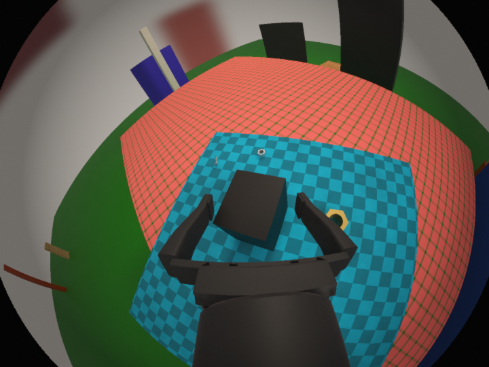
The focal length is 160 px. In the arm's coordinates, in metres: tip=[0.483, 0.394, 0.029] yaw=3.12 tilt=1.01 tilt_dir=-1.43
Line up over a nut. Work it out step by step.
Nut: pixel (339, 217)
Going straight down, the gripper lands at: (265, 223)
Gap right in the image ≈ 0.104 m
Gap up in the image ≈ -0.011 m, after correcting for the viewing angle (in raw pixels, the point is above the landing spot)
Image right, in the arm's axes = (cos(yaw), sin(yaw)) = (cos(3.12), sin(3.12)) = (-1.000, 0.022)
Image up, in the arm's axes = (-sin(yaw), cos(yaw)) = (-0.022, -1.000)
Move = gap right * image right + gap up * image up = 0.104 * (-1.000, 0.022) + (-0.011) * (-0.022, -1.000) = (-0.104, 0.013) m
Goal = tip + move = (0.483, 0.394) + (-0.104, 0.013) = (0.379, 0.407) m
Length of the move = sqrt((-0.104)^2 + 0.013^2) = 0.105 m
Lined up already (within 0.02 m)? 0.105 >= 0.02, so no
